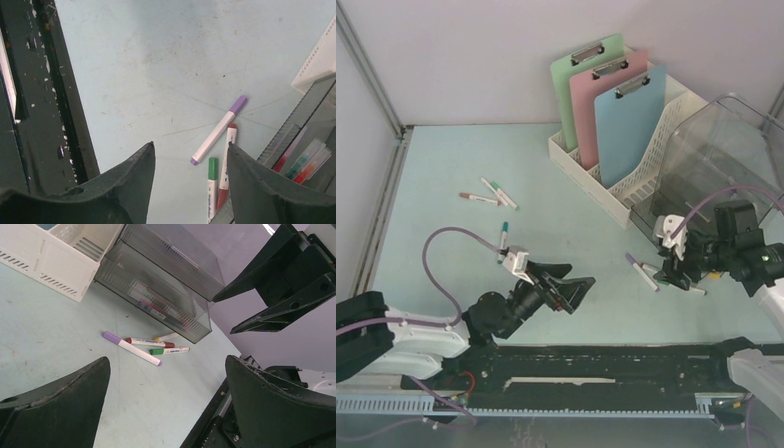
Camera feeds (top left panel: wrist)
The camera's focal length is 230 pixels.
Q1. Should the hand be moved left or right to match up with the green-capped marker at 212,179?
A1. Right, no doubt.

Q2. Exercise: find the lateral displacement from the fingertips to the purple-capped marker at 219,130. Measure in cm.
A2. Should be 3.9 cm right.

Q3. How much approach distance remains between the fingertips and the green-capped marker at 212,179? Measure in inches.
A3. Something like 2.1 in.

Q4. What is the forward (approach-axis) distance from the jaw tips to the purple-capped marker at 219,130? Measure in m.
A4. Roughly 0.112 m.

